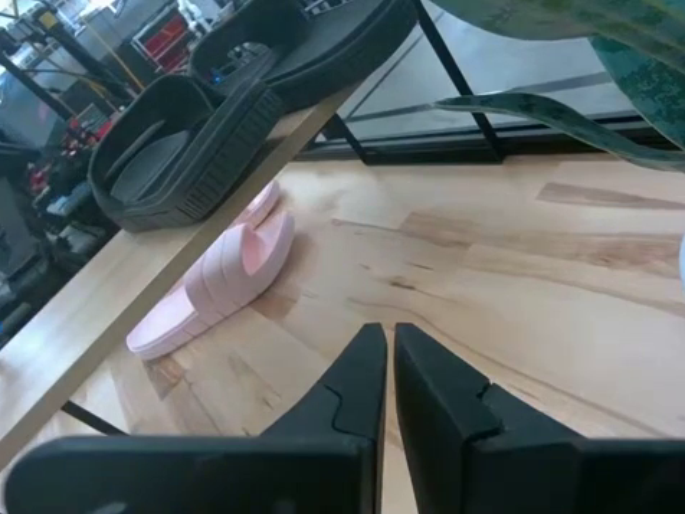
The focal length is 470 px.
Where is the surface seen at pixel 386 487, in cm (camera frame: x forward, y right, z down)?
(25.6, 2.4, 12.8)

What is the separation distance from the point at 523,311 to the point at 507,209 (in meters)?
0.102

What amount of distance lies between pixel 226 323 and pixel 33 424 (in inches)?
10.51

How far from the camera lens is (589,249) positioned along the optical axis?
286mm

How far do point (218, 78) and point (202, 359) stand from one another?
282mm

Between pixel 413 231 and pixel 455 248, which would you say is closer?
pixel 455 248

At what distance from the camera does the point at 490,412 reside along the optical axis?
0.064 metres

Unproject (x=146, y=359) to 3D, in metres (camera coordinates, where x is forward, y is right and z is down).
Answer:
(0.563, -0.239, 0.124)

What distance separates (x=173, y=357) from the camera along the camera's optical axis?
0.533 metres

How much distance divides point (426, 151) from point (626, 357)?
309 mm

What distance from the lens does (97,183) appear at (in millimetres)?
354

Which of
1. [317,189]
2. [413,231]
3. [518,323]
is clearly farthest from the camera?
[317,189]

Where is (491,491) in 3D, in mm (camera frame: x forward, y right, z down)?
(53, 17, 27)

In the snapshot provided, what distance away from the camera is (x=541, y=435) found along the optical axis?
5.7 centimetres

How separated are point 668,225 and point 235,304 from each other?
0.390 m

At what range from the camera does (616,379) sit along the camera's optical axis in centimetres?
22.4

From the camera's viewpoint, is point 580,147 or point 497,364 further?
point 580,147

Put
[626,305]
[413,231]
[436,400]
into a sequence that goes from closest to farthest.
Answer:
[436,400], [626,305], [413,231]

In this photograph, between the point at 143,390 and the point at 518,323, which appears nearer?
the point at 518,323

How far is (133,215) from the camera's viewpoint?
1.055ft

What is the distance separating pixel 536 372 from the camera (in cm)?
25.2

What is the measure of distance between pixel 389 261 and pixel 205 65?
0.709 feet

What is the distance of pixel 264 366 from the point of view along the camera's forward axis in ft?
1.351
